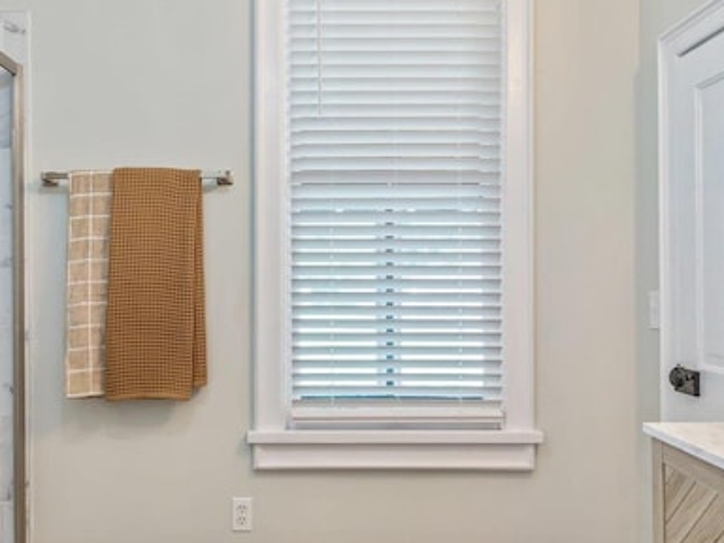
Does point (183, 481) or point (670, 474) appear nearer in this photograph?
point (670, 474)

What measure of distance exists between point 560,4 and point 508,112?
0.41 meters

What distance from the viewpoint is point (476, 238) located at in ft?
8.19

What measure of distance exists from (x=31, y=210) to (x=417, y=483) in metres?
1.61

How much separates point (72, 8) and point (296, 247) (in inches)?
44.1

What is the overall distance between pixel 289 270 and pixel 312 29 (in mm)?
825

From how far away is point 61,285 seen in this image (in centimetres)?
244

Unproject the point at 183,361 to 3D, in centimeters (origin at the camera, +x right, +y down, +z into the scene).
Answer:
(-58, 29, 234)

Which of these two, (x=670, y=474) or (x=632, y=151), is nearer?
(x=670, y=474)

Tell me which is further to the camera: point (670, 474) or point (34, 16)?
point (34, 16)

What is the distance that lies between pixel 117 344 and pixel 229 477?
592 millimetres

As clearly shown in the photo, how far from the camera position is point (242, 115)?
2.47m

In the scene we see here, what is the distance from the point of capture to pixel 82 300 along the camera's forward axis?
2348mm

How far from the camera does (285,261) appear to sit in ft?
8.08

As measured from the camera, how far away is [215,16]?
8.10 ft

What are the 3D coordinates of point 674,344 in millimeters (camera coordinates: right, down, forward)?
(950, 222, 2266)

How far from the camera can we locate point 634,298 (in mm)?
2523

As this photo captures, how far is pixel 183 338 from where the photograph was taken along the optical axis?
2344mm

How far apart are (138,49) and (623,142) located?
1.68 m

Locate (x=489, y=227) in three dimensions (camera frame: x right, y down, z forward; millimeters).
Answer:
(433, -151, 2512)

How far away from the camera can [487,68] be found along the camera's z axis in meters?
2.52
